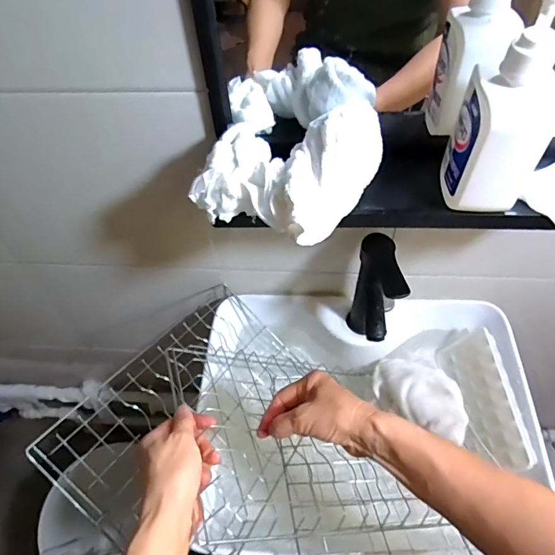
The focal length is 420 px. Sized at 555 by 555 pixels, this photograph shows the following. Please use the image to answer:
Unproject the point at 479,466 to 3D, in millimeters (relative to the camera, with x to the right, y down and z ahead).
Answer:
(165, 155, 348)

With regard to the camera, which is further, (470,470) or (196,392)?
(196,392)

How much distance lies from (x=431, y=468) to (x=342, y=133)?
1.002 feet

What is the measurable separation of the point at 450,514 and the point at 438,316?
16.83 inches

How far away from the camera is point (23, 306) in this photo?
962mm

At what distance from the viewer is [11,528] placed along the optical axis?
4.002ft

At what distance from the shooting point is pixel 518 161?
1.170ft

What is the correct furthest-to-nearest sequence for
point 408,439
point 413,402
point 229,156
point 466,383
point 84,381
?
point 84,381 > point 466,383 > point 413,402 > point 229,156 > point 408,439

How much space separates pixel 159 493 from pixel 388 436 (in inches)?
8.04

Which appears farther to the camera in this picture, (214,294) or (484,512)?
(214,294)

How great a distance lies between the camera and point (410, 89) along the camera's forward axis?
0.68 meters

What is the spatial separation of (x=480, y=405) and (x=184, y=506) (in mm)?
468

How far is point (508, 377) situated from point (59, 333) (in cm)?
89.3

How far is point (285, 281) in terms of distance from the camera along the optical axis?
69.9cm

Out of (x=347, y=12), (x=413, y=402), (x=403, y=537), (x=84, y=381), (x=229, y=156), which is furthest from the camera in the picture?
(x=84, y=381)

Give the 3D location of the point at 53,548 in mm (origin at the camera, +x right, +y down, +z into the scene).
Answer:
(-494, 596, 935)

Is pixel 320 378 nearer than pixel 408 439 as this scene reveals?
No

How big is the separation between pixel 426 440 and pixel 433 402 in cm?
21.1

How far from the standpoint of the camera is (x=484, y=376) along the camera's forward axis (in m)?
0.64

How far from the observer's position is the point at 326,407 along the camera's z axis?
1.363 ft

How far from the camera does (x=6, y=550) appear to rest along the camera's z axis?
1194mm

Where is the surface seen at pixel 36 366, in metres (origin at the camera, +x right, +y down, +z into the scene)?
(-0.659, 0.242, 1.159)

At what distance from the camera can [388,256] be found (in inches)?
20.57
